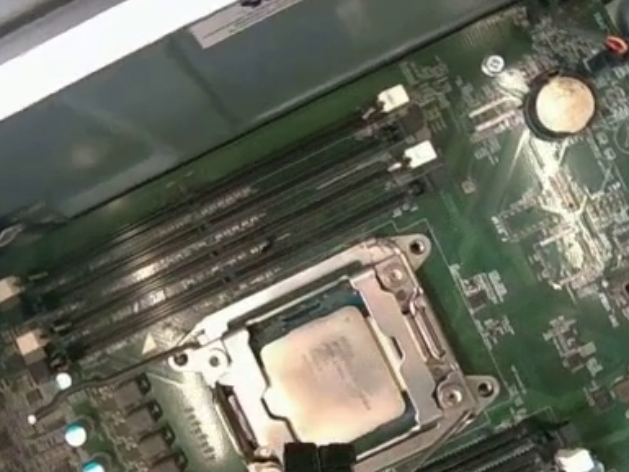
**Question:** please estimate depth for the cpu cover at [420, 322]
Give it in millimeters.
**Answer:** 227 mm

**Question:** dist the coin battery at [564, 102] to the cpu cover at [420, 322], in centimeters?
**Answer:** 9.0 cm

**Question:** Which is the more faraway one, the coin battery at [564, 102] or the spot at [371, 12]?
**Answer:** the coin battery at [564, 102]

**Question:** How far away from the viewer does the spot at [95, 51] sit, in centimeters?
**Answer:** 8.3 cm

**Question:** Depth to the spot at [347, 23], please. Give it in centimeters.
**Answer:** 16.5 cm

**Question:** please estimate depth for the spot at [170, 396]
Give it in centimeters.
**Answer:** 23.4 cm

